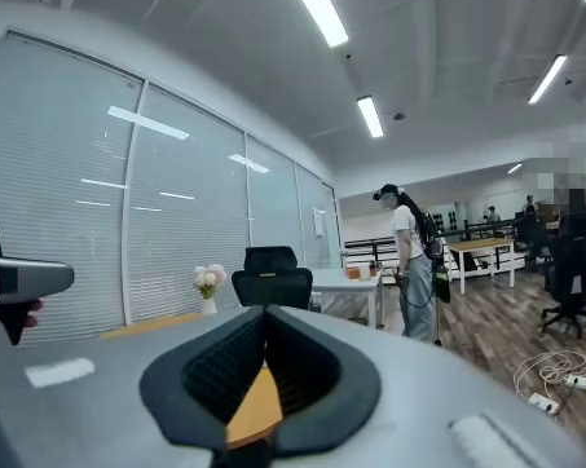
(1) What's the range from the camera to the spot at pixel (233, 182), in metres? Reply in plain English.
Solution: The depth at the spot at pixel (233, 182) is 1.70 m.
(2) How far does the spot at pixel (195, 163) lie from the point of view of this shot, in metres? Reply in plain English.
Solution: The depth at the spot at pixel (195, 163) is 1.35 m.
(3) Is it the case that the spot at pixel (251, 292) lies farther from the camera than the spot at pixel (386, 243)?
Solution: Nope.
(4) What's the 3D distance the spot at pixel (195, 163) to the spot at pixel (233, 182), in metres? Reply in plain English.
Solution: The direct distance between the spot at pixel (195, 163) and the spot at pixel (233, 182) works out to 0.42 m.
